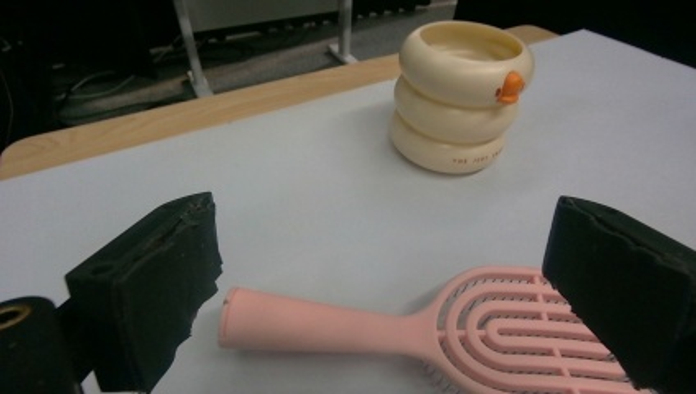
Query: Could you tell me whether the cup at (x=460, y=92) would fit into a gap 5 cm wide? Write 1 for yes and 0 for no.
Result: 0
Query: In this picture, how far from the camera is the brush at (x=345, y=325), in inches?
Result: 7.1 in.
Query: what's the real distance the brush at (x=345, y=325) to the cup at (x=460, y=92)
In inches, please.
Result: 6.9 in.
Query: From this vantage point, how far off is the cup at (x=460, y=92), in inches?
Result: 9.9 in.
